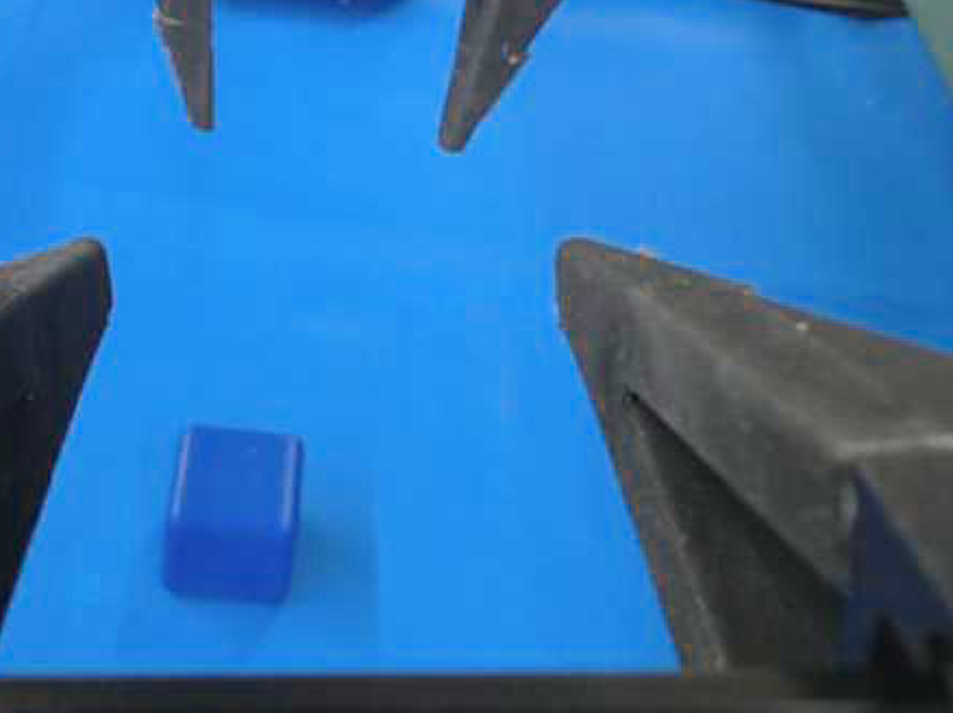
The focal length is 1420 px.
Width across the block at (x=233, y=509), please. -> Probably around 0.039 m.
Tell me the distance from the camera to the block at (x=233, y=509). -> The depth is 0.427 m.
